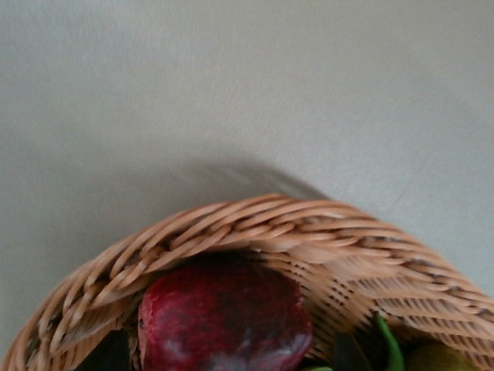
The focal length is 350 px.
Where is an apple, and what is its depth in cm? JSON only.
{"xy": [220, 342], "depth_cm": 13.7}
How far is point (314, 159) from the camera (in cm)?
19.5
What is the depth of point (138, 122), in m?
0.177
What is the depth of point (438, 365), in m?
0.196
